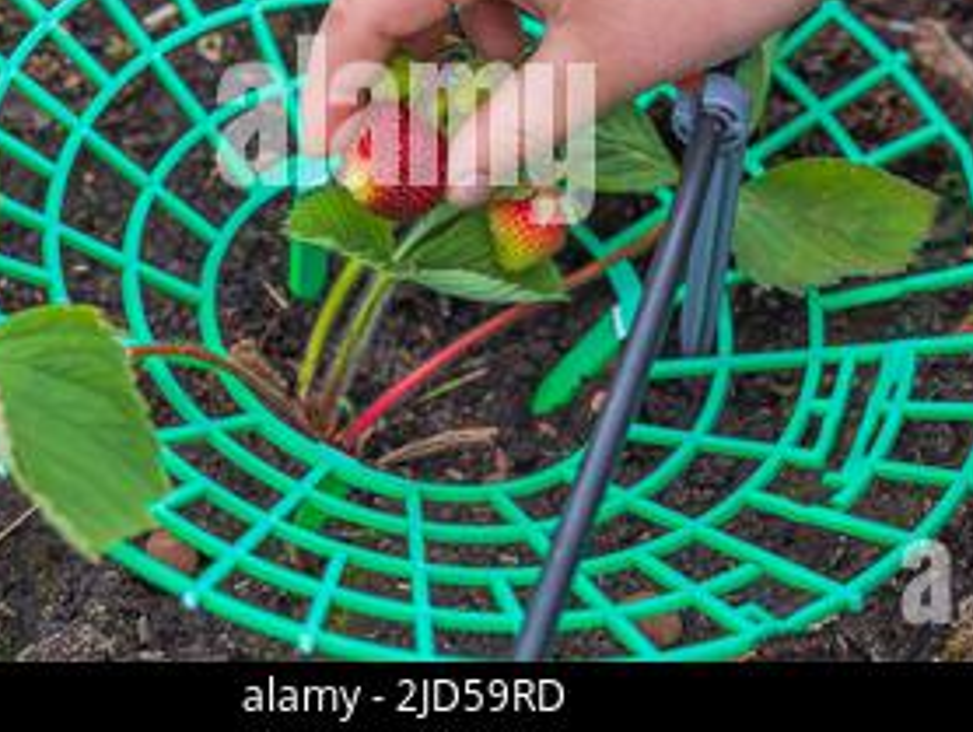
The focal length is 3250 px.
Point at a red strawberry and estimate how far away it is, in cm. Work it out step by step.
Pixel: (393, 162)
Endpoints: (383, 103), (407, 218)
Size in the image = √((407 - 383)² + (218 - 103)²) = 117 px
Actual size ≈ 2.8 cm
Distance from the camera = focal length × actual size / size in the image = 3250 × 2.8 / 117 = 77.8 cm
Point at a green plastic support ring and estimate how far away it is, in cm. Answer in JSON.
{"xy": [323, 520], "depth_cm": 80.6}
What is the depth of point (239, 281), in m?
0.869
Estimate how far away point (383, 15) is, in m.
0.749
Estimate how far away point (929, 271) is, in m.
0.864
